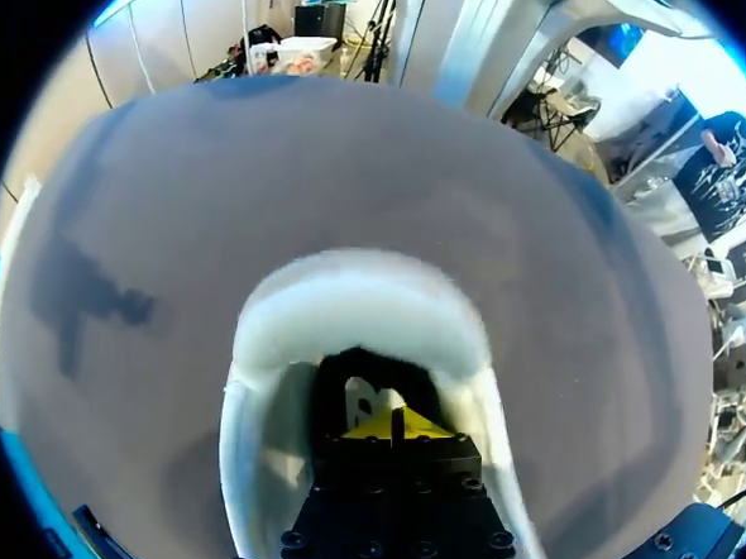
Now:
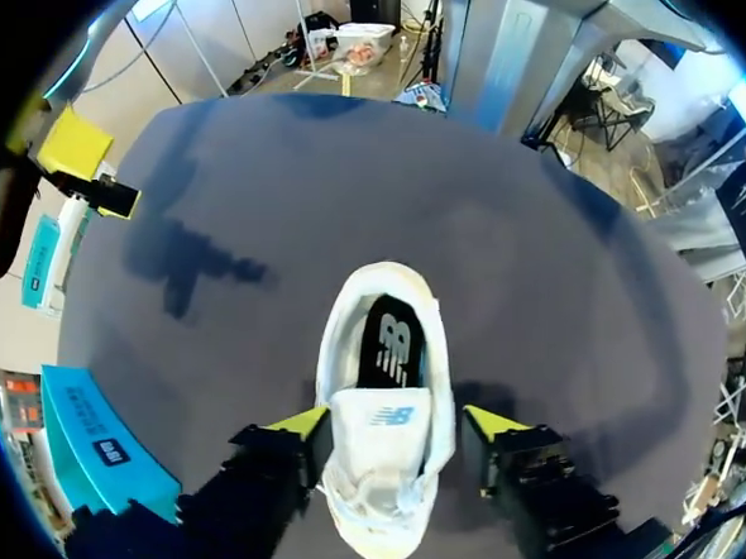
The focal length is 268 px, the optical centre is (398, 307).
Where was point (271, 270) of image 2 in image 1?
[165, 302]
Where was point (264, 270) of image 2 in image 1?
[152, 305]
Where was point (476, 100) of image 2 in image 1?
[428, 93]
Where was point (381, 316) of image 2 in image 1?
[337, 381]
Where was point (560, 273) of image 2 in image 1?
[574, 274]
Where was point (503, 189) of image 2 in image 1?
[490, 168]
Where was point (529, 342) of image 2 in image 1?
[555, 372]
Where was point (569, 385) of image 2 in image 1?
[601, 413]
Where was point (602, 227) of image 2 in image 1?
[600, 215]
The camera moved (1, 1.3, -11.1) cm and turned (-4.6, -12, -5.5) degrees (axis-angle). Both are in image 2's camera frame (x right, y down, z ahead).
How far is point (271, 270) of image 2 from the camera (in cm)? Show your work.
Same point in image 1: (165, 302)
Lens distortion: too large to triangulate
Depth by eye ≈ 27.4 cm
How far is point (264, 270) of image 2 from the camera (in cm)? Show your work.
Same point in image 1: (152, 305)
Lens distortion: too large to triangulate
Depth by eye ≈ 27.4 cm
